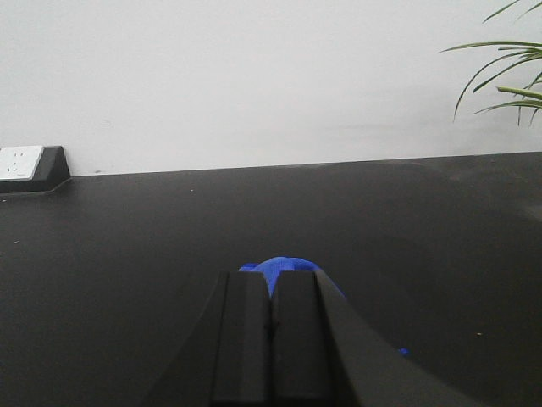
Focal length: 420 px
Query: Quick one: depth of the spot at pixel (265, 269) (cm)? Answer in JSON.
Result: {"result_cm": 38.8}
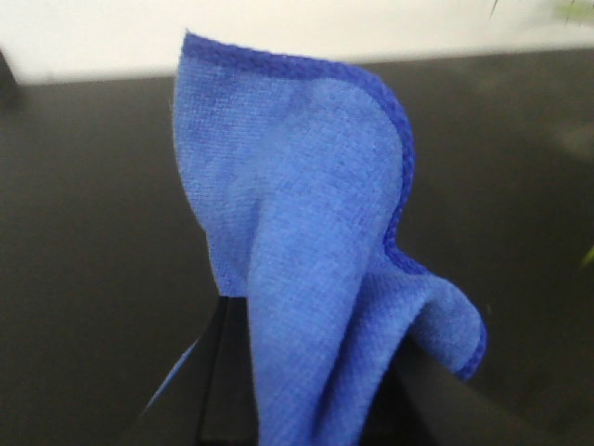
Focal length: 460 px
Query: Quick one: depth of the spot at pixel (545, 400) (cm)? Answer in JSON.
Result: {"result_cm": 34.7}
